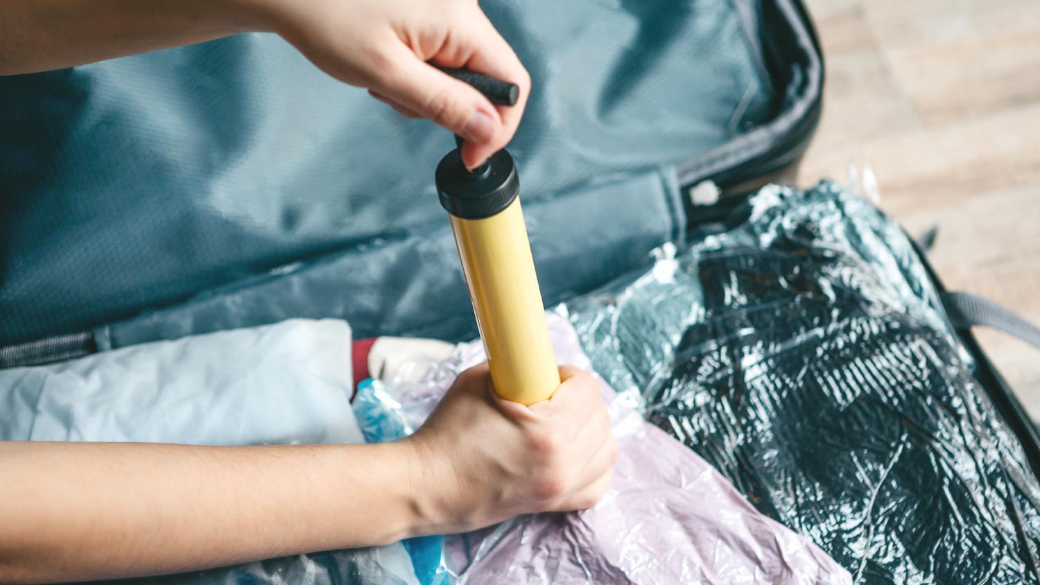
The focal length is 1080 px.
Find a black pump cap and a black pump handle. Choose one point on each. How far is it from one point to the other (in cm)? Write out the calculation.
Black pump cap: at (476, 185), depth ≈ 59.7 cm
Black pump handle: at (487, 85), depth ≈ 57.3 cm
Offset across the image ≈ 5.1 cm
Depth offset = 59.7 - 57.3 = 2.4 cm
Total distance = √(offset across the image² + depth offset²) = √(5.1² + 2.4²) = 5.6 cm
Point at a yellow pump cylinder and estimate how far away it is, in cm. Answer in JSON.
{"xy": [499, 276], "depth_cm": 64.5}
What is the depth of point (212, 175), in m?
0.899
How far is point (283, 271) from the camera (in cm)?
95.1
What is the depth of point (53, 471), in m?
0.621
